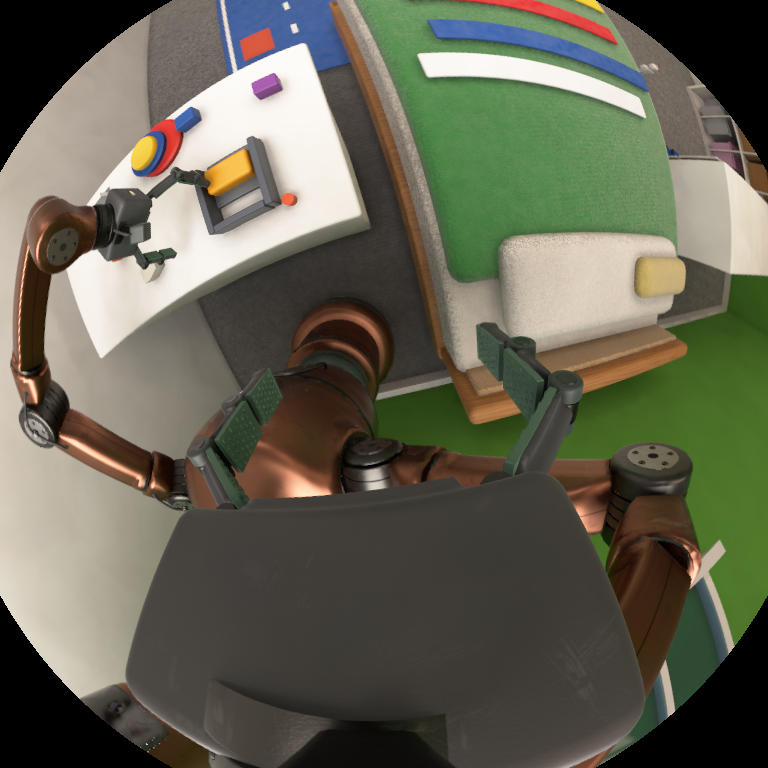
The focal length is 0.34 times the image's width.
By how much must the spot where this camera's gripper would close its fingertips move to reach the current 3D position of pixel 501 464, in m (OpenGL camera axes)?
(0.146, -0.109, -0.111)

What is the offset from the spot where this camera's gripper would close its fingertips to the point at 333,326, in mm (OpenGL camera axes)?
(-199, 220, -878)

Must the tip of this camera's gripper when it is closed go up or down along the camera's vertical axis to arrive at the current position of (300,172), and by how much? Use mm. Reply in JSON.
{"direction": "up", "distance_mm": 350}

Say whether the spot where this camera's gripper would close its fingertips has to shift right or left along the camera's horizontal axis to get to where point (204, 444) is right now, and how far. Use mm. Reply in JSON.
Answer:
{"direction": "left", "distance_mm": 78}

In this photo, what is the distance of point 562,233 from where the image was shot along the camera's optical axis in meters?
0.562

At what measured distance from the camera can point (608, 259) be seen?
21.16 inches

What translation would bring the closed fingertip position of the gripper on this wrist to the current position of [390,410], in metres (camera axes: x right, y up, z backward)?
(0.042, -0.155, -1.222)

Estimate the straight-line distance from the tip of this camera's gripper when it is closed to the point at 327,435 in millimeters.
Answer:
273

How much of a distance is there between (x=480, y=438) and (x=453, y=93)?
1.232 meters

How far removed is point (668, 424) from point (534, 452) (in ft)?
4.587

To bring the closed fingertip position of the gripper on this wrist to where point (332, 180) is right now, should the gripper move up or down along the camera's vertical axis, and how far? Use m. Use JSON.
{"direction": "up", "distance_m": 0.330}

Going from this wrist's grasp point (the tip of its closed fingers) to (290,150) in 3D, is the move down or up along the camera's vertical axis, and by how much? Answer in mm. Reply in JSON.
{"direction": "up", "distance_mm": 391}

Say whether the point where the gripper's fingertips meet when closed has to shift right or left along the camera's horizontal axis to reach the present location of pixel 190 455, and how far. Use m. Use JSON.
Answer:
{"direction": "left", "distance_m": 0.083}

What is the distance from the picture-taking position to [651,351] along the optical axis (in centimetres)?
70.3

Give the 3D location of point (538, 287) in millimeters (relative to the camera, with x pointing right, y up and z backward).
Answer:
(423, 264, -605)

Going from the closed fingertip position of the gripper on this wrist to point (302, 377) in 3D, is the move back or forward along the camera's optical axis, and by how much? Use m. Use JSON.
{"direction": "forward", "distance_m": 0.382}

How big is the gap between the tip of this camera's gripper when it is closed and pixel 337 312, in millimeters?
1029

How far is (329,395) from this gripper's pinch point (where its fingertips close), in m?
0.365

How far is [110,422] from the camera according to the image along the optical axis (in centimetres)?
60.6

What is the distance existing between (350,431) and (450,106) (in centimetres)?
84.0
